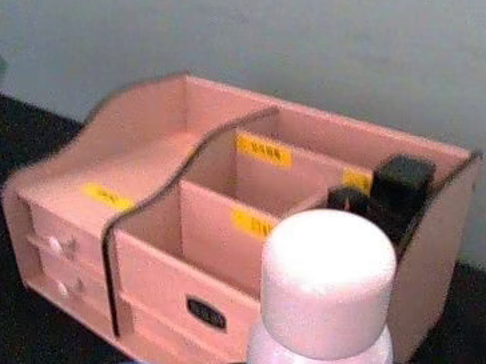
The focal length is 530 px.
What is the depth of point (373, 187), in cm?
29.3
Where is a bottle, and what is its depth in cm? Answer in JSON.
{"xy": [318, 358], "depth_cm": 12.8}
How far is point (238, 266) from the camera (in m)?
0.352
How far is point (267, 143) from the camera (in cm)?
37.8
